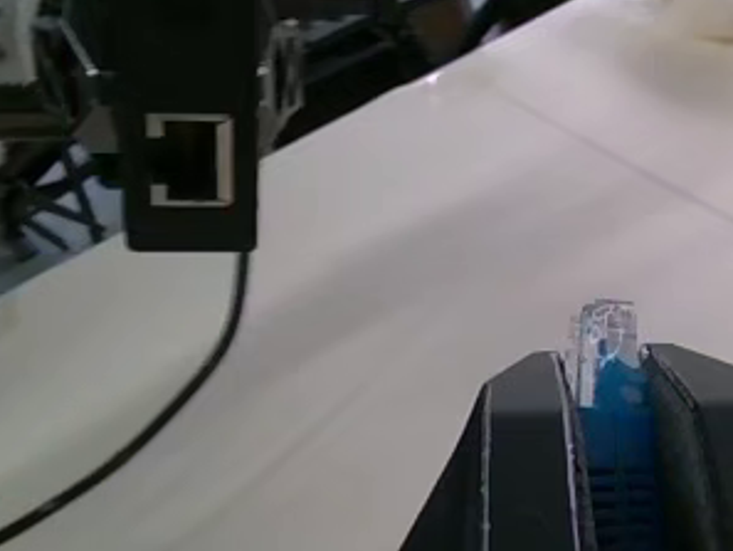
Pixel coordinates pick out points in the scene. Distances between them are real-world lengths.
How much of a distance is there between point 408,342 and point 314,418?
0.187 ft

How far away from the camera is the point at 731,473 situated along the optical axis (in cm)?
6.7

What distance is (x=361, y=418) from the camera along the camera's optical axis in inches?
15.90

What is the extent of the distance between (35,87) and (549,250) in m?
0.286

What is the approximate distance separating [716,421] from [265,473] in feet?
1.113

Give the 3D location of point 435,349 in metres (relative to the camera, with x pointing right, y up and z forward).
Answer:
(0.031, -0.033, 0.428)

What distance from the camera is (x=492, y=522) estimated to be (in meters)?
0.066

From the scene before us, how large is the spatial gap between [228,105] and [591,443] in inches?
3.89

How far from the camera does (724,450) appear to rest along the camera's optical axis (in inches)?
2.72

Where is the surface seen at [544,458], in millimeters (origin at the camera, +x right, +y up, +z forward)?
(13, -14, 72)

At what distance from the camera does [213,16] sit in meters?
0.156

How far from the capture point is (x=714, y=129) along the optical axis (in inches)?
19.24

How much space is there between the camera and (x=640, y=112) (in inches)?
21.17

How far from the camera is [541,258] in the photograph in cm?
46.2

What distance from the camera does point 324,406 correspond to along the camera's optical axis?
1.385 feet

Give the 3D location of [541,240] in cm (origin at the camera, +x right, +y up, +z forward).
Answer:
(8.6, 1.7, 47.4)

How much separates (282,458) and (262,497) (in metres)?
0.021
